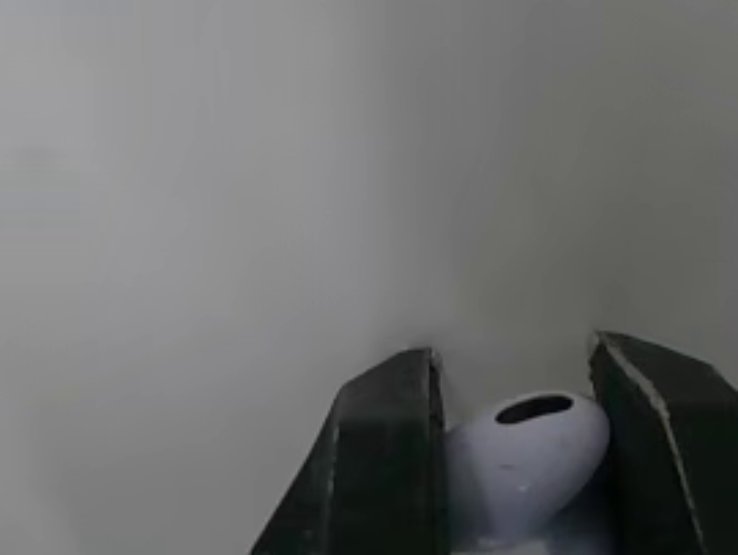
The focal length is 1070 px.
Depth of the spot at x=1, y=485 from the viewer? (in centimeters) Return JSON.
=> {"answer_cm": 11.1}
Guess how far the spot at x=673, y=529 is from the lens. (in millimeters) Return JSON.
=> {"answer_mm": 72}
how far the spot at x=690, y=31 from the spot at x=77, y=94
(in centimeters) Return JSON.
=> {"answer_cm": 5.4}
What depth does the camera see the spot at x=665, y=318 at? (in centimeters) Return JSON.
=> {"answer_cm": 10.1}
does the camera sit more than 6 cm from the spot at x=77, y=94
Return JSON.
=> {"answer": true}
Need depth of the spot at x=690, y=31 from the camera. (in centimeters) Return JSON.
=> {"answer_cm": 9.0}
